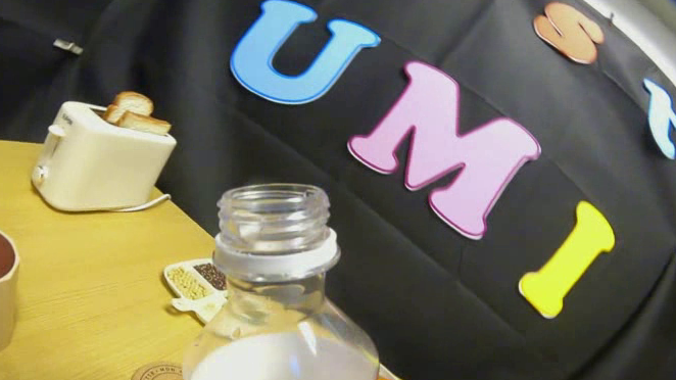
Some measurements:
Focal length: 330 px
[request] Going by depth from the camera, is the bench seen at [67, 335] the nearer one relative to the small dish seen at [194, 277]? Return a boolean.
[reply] true
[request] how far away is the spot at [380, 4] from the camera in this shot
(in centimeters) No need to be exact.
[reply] 73 cm
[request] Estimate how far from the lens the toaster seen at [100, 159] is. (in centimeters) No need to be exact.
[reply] 40 cm
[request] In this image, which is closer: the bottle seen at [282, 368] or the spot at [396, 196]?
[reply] the bottle seen at [282, 368]
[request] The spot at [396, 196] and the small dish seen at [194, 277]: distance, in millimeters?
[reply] 433 mm
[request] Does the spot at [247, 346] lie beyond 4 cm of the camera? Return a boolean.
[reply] true
